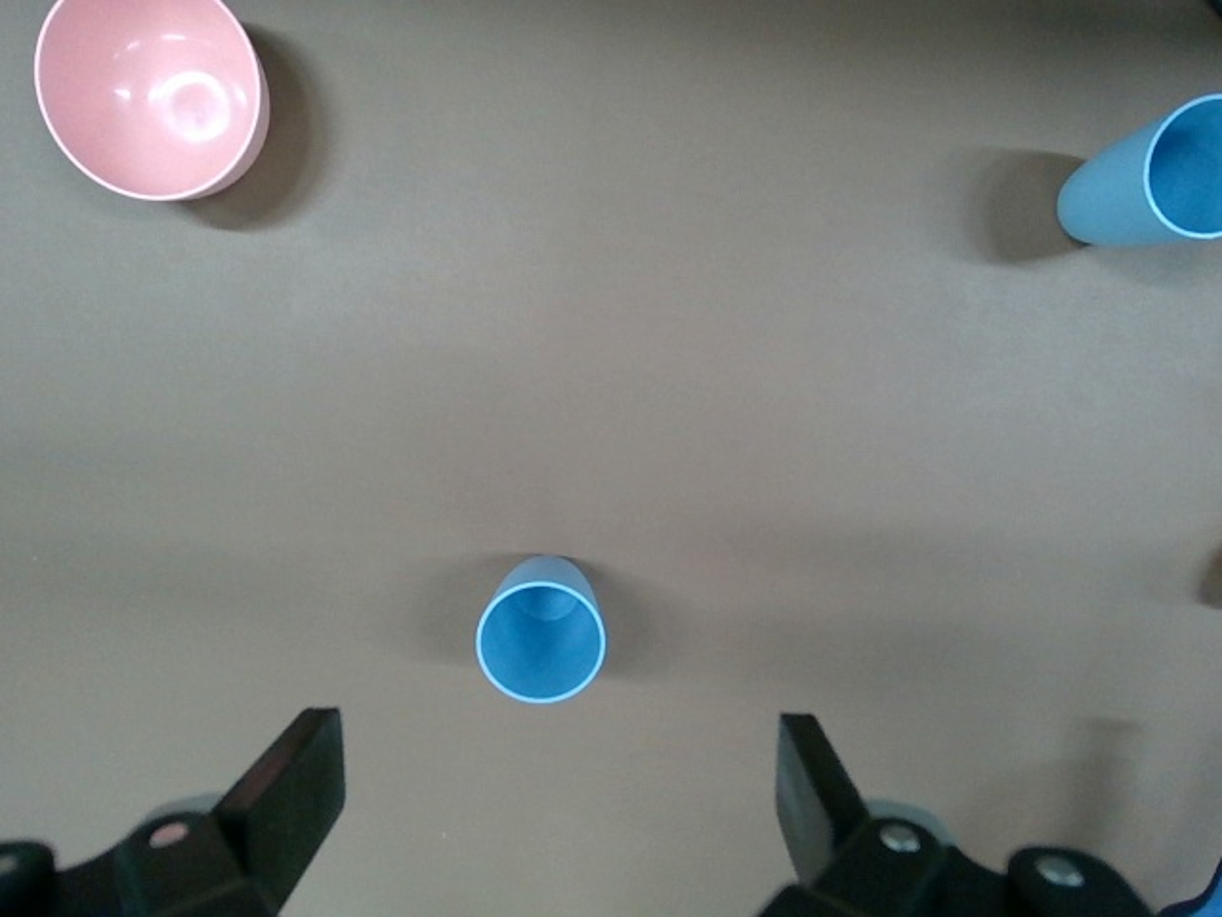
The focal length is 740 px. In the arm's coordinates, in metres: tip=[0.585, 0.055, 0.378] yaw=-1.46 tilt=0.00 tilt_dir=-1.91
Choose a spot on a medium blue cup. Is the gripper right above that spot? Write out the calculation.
Medium blue cup: pixel (541, 639)
Spot straight below the gripper: (594, 482)
Gap right in the image ≈ -0.038 m
Gap up in the image ≈ -0.107 m
Image right, in the arm's axes = (cos(yaw), sin(yaw)) = (cos(-1.46), sin(-1.46)) = (0.111, -0.994)
Image up, in the arm's axes = (-sin(yaw), cos(yaw)) = (0.994, 0.111)
Move = gap right × image right + gap up × image up = -0.038 × (0.111, -0.994) + (-0.107) × (0.994, 0.111) = (-0.111, 0.026) m
Target = tip + move = (0.585, 0.055) + (-0.111, 0.026) = (0.474, 0.081) m
Length of the move = √((-0.111)² + 0.026²) = 0.114 m
Lined up (within 0.02 m)? 0.114 ≥ 0.02, so no
